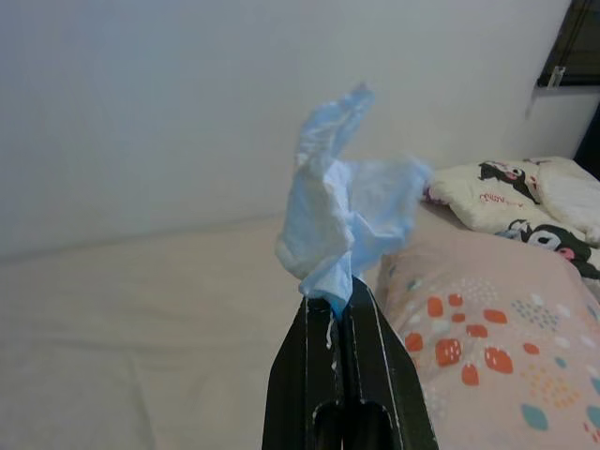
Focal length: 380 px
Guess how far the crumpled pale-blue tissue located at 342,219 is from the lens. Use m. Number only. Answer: 0.098
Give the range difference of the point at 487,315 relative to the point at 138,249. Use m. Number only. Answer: -0.285
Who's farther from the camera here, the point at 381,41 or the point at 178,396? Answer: point at 381,41
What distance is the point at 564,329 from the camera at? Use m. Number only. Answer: 0.529
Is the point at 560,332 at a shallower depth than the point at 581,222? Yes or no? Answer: Yes
